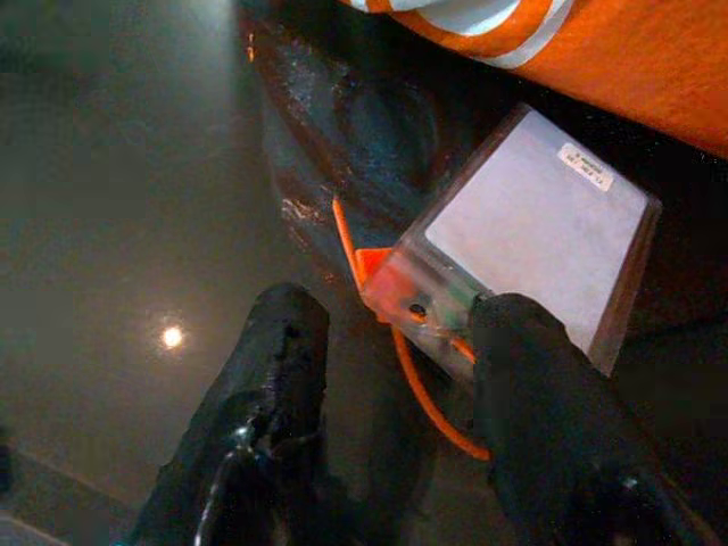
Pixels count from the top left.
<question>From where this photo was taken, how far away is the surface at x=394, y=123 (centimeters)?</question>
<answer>18.1 centimeters</answer>
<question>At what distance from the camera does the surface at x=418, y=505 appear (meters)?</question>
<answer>0.122 meters</answer>
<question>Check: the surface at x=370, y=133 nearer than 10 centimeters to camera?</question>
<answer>no</answer>
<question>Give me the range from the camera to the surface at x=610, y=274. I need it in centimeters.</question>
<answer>13.6 centimeters</answer>
